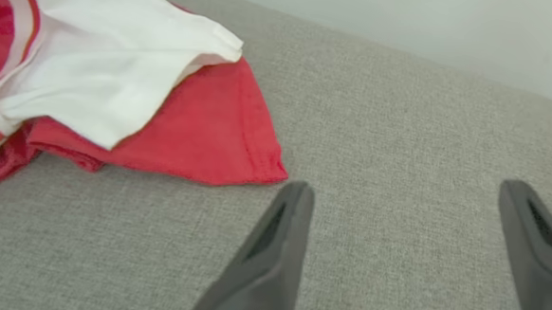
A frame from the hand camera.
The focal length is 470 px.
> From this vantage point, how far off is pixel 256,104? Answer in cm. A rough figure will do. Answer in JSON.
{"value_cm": 26}
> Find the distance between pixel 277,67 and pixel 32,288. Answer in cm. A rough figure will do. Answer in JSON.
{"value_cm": 18}
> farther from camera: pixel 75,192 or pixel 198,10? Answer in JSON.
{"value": "pixel 198,10"}
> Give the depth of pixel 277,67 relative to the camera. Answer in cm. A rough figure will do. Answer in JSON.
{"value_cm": 31}
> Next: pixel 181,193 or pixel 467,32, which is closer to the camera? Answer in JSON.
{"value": "pixel 181,193"}
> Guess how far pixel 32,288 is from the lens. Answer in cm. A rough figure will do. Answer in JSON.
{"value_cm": 20}
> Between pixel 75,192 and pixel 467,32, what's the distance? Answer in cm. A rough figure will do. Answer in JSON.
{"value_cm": 52}
